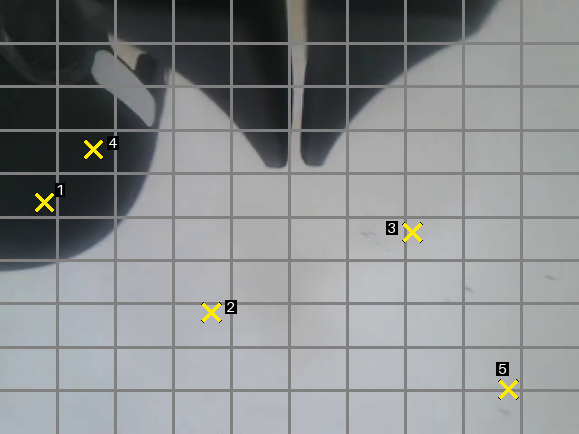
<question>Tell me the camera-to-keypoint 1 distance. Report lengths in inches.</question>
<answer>9.3 in.</answer>
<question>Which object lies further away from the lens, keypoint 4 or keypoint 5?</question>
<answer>Keypoint 5.</answer>
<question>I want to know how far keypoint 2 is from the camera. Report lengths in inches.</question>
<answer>22.4 in.</answer>
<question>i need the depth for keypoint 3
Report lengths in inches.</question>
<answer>20.0 in.</answer>
